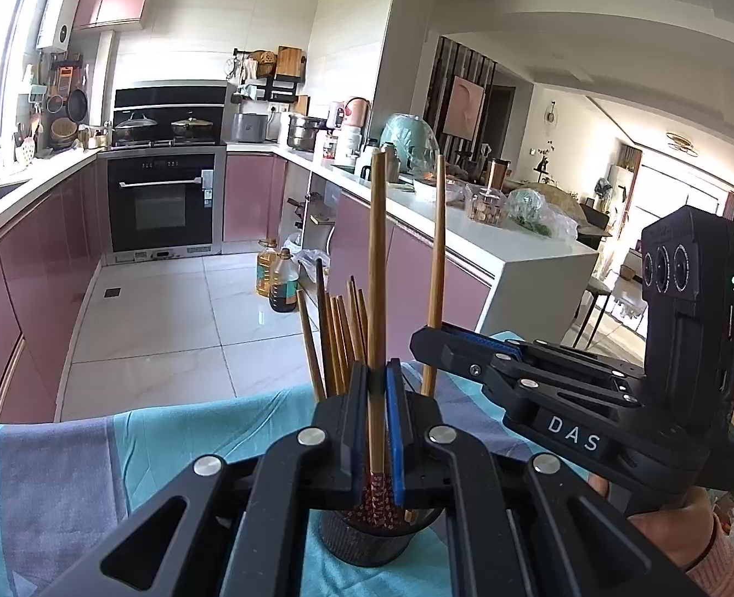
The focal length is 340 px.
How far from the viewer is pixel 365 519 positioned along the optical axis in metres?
0.19

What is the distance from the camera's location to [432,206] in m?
1.00

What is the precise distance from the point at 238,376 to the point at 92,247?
138.0 cm

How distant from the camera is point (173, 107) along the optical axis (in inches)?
71.33

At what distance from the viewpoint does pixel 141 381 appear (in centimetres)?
113.1

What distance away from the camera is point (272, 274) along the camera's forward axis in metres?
1.76

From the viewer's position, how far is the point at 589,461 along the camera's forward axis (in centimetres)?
8.3

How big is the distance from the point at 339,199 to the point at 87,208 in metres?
1.59

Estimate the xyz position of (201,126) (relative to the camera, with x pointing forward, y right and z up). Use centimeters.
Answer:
(188.9, -113.1, 115.7)

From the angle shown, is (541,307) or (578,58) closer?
(541,307)

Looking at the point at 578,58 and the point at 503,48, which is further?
the point at 503,48

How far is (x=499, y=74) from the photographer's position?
3428mm

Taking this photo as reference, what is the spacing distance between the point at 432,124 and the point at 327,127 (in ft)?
6.51

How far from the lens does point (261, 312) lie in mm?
1744

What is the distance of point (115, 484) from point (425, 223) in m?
0.83

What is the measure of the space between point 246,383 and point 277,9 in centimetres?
271.1

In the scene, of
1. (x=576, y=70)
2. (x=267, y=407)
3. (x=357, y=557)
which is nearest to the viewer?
(x=357, y=557)

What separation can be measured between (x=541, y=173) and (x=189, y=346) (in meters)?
4.71

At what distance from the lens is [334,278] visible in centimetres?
145.1

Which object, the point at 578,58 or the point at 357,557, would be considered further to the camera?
the point at 578,58

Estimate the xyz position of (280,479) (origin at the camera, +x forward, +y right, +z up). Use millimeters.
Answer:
(61, -18, -37)

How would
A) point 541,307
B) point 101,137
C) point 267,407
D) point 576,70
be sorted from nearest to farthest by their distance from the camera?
point 267,407 < point 541,307 < point 101,137 < point 576,70

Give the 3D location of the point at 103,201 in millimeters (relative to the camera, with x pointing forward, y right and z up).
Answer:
(1622, -1691, 600)
